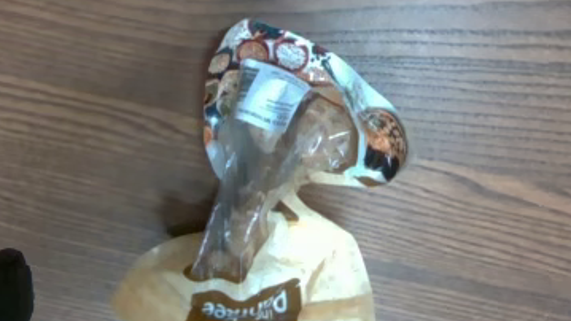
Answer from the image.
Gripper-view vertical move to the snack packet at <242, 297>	down
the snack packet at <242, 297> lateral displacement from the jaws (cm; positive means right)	-3
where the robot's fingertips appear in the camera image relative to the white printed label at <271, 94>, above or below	below
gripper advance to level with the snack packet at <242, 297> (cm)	14
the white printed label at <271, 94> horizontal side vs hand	left
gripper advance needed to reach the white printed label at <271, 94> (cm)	19
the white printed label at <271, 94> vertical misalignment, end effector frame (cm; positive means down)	5
